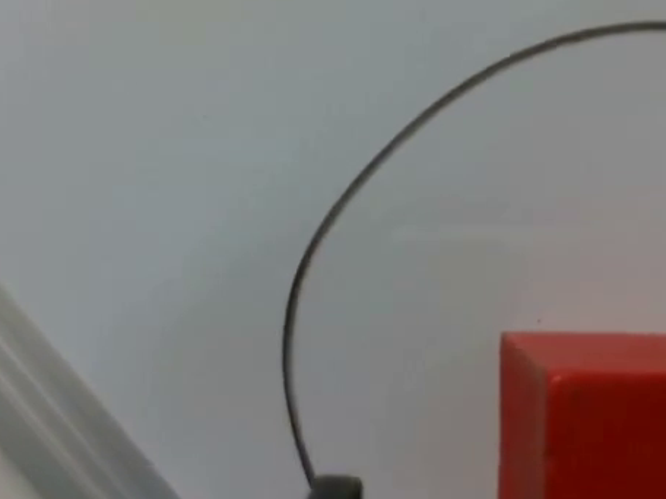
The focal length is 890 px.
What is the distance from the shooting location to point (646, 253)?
0.459 ft

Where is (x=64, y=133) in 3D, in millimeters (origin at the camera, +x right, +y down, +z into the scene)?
(-43, -19, 149)

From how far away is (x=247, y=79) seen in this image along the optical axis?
0.146m

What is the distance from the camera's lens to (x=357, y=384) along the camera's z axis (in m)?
0.144

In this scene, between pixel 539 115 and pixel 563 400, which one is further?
pixel 539 115

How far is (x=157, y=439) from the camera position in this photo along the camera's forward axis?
147 mm

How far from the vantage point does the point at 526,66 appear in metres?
0.142

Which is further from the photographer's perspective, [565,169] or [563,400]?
[565,169]

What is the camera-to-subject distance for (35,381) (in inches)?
5.84

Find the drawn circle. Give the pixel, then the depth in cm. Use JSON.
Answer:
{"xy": [384, 177], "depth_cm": 14.4}

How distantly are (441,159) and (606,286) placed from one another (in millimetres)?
33

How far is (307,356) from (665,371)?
2.50 inches

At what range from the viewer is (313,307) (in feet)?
0.476

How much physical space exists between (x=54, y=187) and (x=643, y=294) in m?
0.096

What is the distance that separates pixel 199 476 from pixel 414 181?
0.060m

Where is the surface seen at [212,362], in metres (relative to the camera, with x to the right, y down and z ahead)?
(-0.020, 0.019, 0.146)

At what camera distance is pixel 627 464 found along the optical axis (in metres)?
0.095
